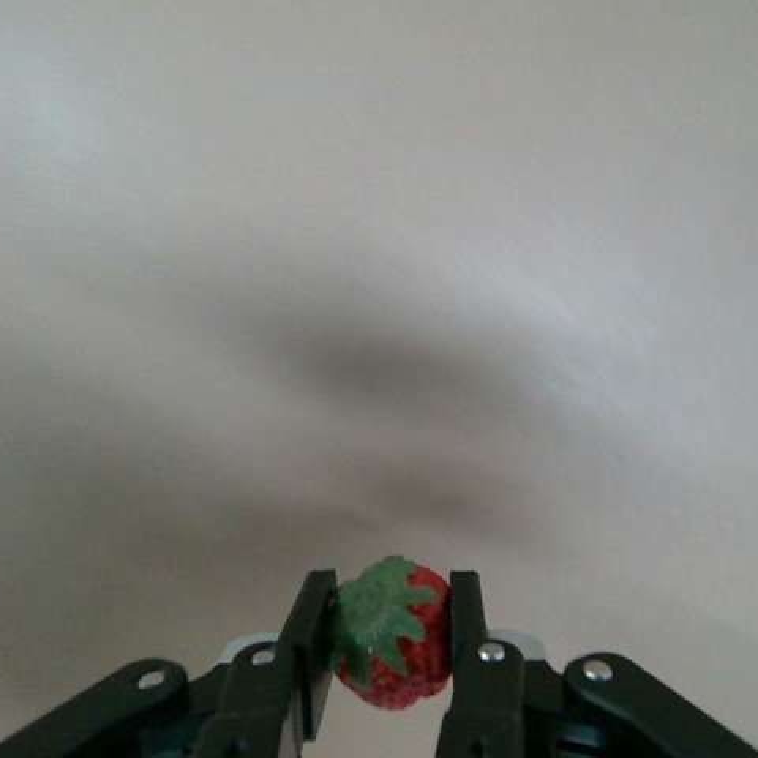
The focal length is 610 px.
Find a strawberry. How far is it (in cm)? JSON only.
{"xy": [392, 611], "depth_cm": 13.5}
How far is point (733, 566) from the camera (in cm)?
24.3
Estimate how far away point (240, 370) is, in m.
0.252
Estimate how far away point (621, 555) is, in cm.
24.6
